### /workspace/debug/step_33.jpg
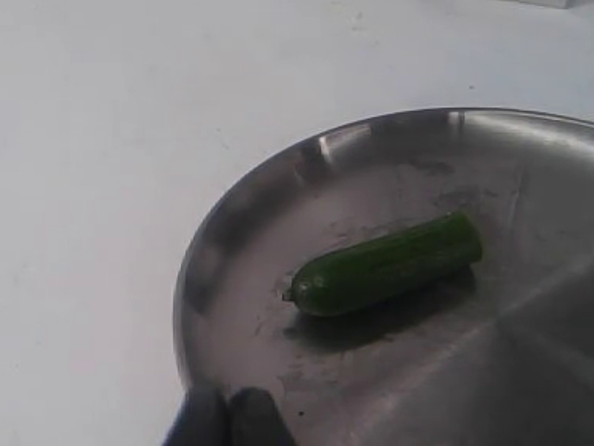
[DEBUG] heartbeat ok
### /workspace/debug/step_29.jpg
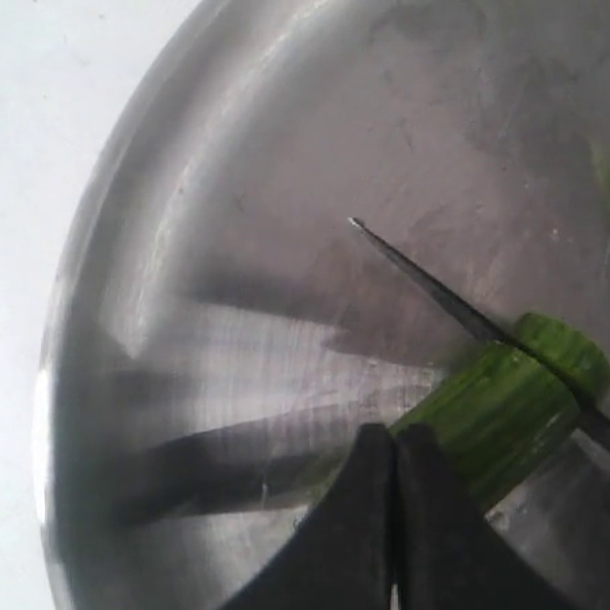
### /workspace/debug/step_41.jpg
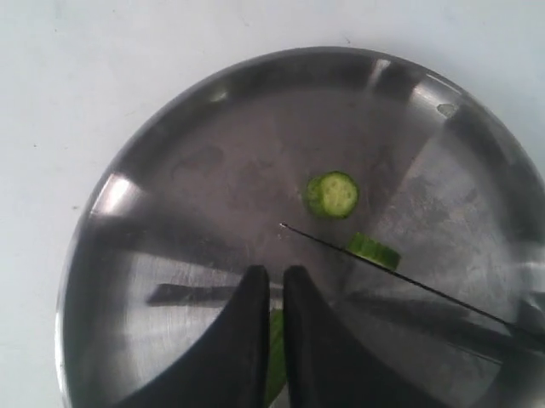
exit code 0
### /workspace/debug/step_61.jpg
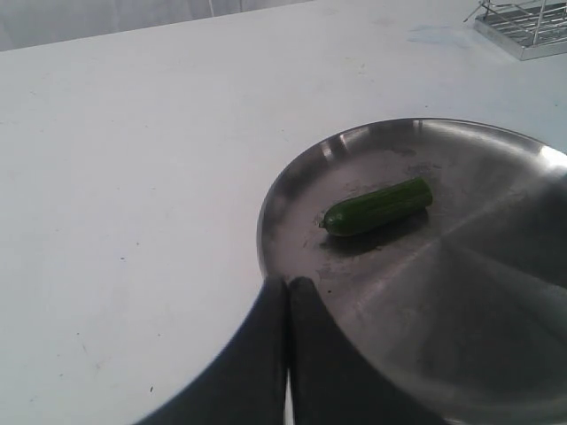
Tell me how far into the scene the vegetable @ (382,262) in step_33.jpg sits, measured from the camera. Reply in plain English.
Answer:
In camera coordinates, the vegetable @ (382,262) in step_33.jpg has a depth of 30.6 centimetres.
